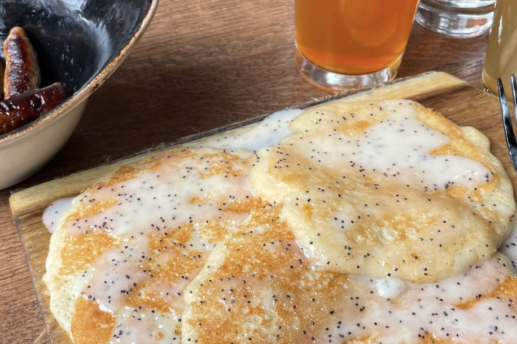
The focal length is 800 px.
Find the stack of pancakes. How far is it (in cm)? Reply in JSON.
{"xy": [301, 272], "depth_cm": 29.4}
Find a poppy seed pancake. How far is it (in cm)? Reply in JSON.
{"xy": [336, 339], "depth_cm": 28.1}
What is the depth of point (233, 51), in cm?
41.8
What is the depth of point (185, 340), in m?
0.278
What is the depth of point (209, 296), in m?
0.284
